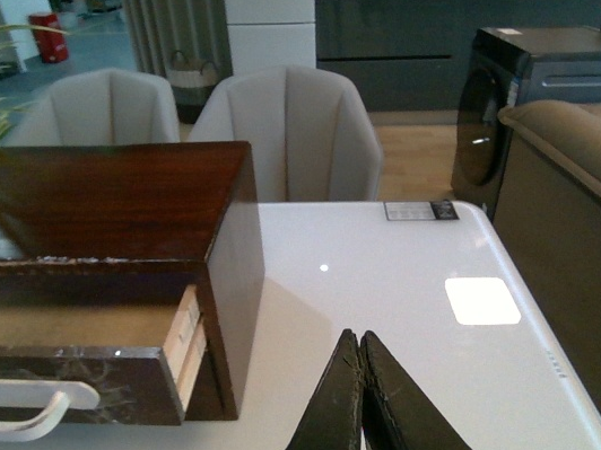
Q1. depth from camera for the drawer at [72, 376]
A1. ~30.1 cm

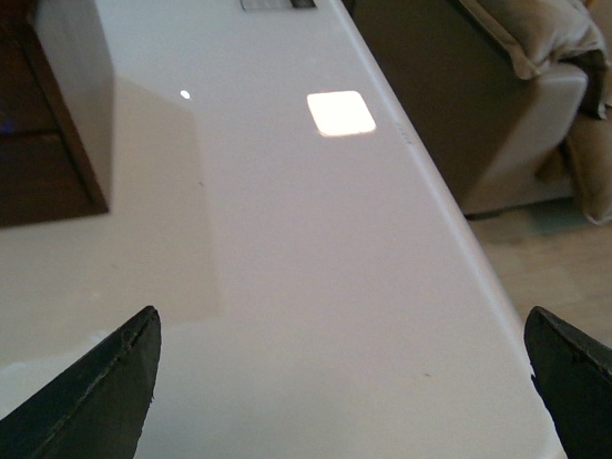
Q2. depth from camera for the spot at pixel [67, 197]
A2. ~40.8 cm

